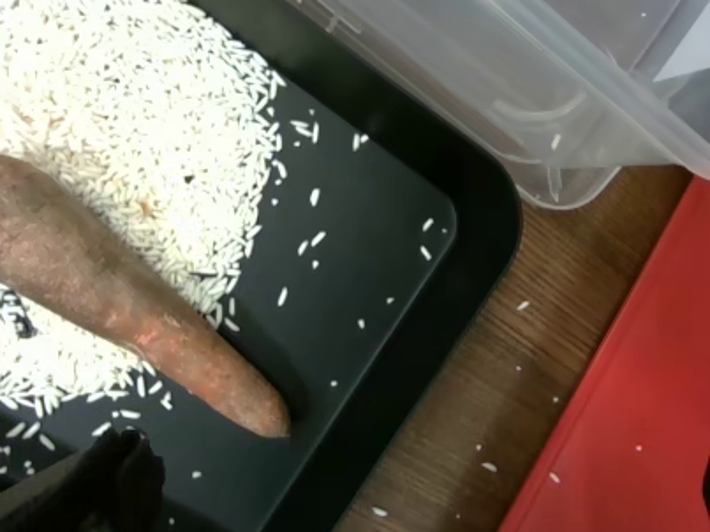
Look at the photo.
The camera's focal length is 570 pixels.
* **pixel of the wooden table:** (575, 309)
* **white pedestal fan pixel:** Not in view
